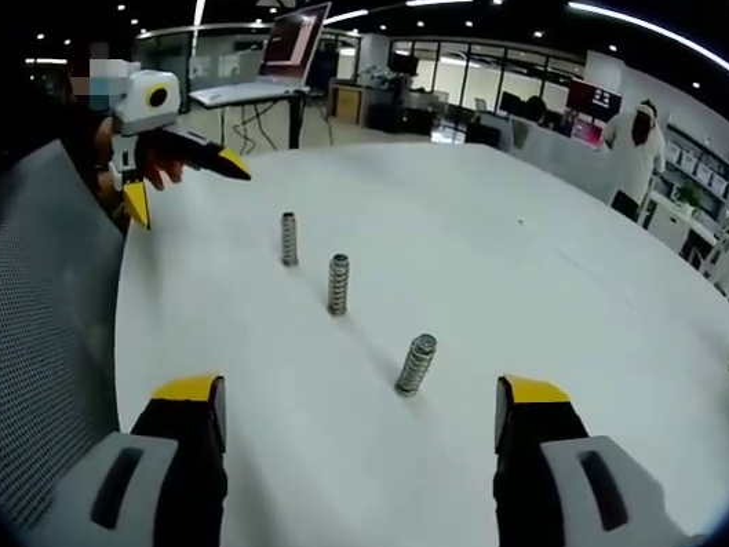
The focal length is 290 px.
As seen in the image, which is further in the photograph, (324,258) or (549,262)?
(549,262)

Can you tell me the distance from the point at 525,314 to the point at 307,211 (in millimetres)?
318

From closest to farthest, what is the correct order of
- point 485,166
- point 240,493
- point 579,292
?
point 240,493 → point 579,292 → point 485,166

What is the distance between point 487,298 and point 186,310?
302 millimetres

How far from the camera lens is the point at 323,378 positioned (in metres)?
0.203

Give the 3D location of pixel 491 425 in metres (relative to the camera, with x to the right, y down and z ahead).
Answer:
(0.094, 0.112, 0.179)

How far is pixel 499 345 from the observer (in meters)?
0.244

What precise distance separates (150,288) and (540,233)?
0.585m

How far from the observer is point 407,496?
0.137m

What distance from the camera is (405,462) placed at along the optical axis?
6.19 inches

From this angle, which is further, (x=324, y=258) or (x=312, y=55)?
(x=312, y=55)

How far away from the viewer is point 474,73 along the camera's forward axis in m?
4.304

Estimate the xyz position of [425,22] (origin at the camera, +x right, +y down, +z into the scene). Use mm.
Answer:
(1297, -4934, 4114)

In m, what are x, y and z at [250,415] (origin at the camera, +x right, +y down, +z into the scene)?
(-0.075, 0.097, 0.170)

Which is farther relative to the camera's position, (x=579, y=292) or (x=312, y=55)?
(x=312, y=55)

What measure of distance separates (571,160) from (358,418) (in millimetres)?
1200

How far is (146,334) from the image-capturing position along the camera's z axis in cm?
20.1

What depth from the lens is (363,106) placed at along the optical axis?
4.466 meters

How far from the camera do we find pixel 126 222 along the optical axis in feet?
1.054

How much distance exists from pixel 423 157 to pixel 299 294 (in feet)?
1.991

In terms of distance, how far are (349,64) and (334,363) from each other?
636.3cm

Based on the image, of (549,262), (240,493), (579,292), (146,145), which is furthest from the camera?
(549,262)

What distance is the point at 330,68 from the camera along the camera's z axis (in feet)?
15.040
